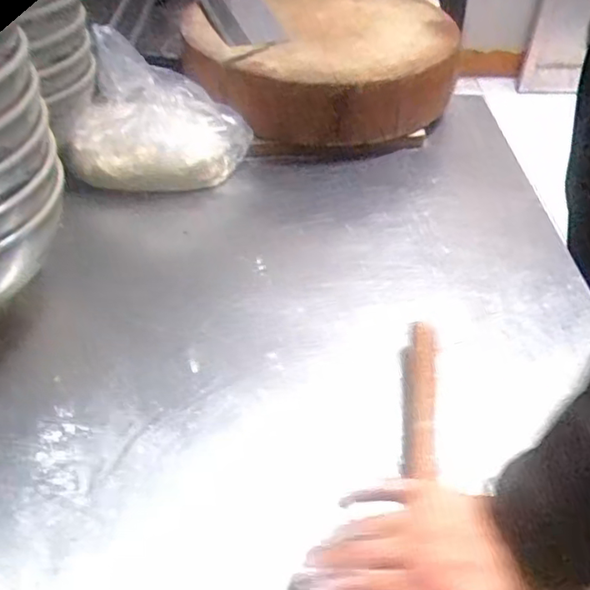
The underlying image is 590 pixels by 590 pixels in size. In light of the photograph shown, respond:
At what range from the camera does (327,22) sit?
92.1 cm

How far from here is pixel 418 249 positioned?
2.342 ft

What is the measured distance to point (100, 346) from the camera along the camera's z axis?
1.929 feet

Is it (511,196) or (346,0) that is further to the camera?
(346,0)

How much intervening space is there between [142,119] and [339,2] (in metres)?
0.461

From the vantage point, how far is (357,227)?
0.746 m

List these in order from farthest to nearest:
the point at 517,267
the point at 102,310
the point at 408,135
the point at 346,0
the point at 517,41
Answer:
the point at 517,41, the point at 346,0, the point at 408,135, the point at 517,267, the point at 102,310

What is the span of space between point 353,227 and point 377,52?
28.1 cm

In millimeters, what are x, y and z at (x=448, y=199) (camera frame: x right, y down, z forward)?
(199, -123, 801)

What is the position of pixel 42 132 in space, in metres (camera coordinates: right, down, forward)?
(-0.215, -0.139, 0.528)

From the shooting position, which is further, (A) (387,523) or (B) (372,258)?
(B) (372,258)

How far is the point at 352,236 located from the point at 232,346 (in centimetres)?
22.3

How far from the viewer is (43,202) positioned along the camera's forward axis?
1.912 feet

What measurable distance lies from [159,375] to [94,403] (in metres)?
0.061

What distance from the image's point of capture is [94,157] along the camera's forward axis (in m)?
0.763

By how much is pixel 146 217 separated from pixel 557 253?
49.1cm

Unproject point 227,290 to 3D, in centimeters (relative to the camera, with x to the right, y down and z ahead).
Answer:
(-7.1, -0.5, 65.2)

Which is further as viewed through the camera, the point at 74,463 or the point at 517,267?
the point at 517,267

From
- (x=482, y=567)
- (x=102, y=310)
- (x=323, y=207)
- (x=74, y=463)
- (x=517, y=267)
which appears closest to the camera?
(x=482, y=567)

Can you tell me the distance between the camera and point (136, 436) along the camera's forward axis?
0.517 metres

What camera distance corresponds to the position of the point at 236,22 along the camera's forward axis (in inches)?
34.90

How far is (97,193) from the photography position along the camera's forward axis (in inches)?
30.65

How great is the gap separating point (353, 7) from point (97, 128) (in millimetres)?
486
